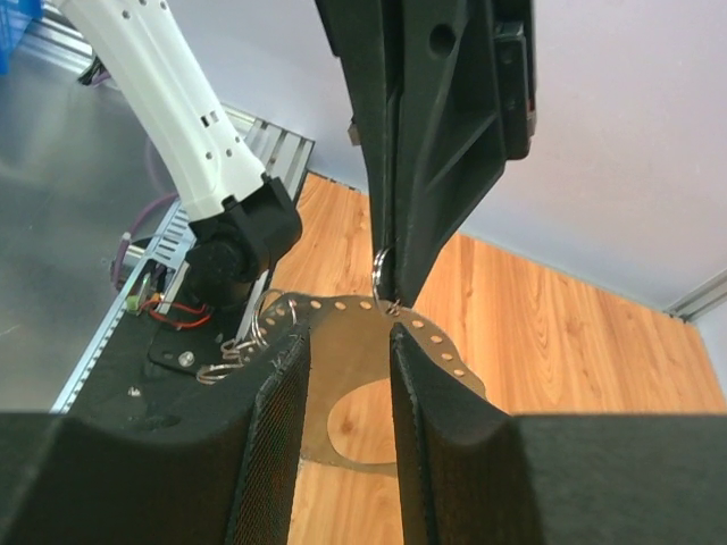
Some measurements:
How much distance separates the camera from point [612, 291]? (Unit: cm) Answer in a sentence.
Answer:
The distance between the lens and point [612, 291] is 86.3 cm.
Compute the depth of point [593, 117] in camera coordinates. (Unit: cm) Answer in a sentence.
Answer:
The distance from the camera to point [593, 117] is 64.2 cm.
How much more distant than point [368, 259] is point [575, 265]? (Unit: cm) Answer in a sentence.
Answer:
Relative to the camera, point [575, 265] is deeper than point [368, 259] by 20.9 cm.
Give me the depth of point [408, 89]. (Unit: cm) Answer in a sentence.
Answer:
Point [408, 89] sits 14.9 cm from the camera.
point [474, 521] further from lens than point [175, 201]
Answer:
no
